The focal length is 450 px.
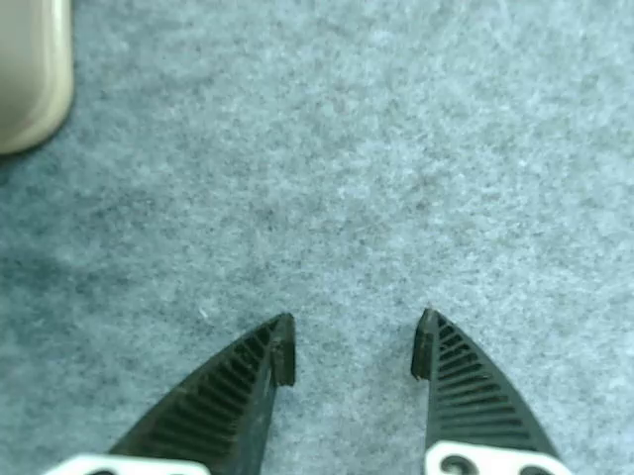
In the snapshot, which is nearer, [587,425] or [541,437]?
[541,437]

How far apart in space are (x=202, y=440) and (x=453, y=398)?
0.05 meters

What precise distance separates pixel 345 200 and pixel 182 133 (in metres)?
0.05

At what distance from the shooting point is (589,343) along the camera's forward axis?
133 mm

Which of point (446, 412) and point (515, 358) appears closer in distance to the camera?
point (446, 412)

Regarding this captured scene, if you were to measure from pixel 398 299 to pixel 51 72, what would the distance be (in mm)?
111

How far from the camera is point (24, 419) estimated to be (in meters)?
0.11

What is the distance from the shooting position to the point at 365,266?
0.13 meters

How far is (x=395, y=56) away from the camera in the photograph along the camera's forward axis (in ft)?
0.43

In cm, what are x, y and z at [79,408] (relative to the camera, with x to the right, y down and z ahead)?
(-6.4, 4.4, 11.5)

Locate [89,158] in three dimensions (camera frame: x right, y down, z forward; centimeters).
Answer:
(-6.5, -2.1, 12.0)

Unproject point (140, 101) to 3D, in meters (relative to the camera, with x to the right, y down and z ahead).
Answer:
(-0.053, -0.038, 0.125)

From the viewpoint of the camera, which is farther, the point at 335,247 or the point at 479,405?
the point at 335,247

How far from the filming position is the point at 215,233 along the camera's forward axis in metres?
0.12

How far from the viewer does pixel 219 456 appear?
0.246 feet

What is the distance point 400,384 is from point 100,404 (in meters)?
0.08

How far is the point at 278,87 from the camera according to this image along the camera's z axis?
128mm

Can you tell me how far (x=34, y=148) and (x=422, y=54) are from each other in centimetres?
11.1

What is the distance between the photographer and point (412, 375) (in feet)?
0.41

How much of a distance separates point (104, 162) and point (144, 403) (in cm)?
6.4

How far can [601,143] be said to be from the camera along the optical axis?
0.447 ft
